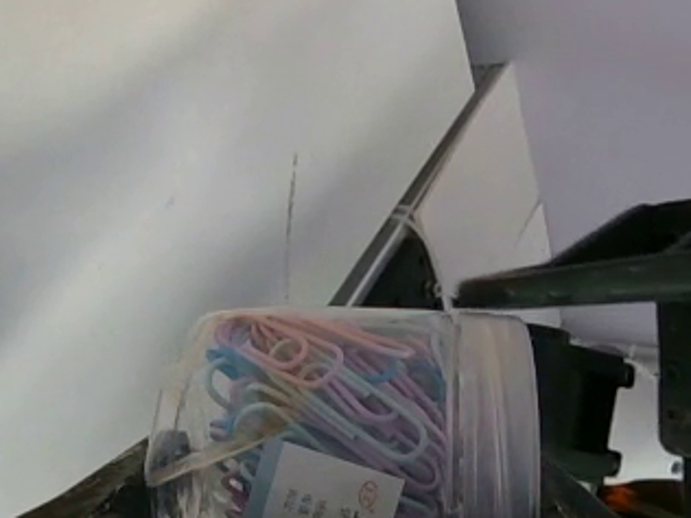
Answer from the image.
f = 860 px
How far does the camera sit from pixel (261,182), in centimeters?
Estimated at 42.8 centimeters.

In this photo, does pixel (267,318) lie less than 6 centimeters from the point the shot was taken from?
no

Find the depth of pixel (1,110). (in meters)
Pixel (1,110) sits about 0.304 meters away.

